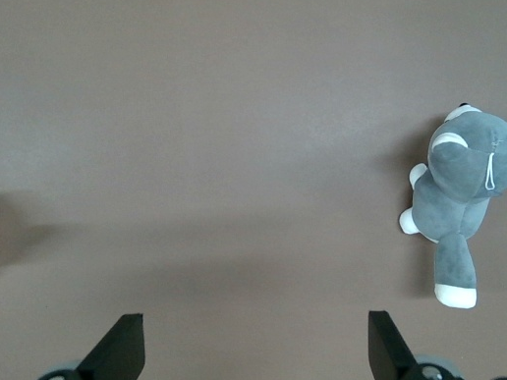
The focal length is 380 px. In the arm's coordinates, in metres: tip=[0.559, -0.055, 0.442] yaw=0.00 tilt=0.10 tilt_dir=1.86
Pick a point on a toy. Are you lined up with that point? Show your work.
Toy: pixel (478, 153)
Going straight down, the gripper lands at: (280, 210)
Error right in the image ≈ 0.245 m
Error up in the image ≈ 0.080 m
Image right, in the arm's axes = (cos(yaw), sin(yaw)) = (cos(0.00), sin(0.00)) = (1.000, 0.000)
Image up, in the arm's axes = (-sin(yaw), cos(yaw)) = (0.000, 1.000)
Move = error right · image right + error up · image up = 0.245 · (1.000, 0.000) + 0.080 · (0.000, 1.000) = (0.245, 0.080) m
New position = tip + move = (0.559, -0.055) + (0.245, 0.080) = (0.804, 0.025) m
Length of the move = √(0.245² + 0.080²) = 0.258 m
Lined up (within 0.02 m)? 0.258 ≥ 0.02, so no
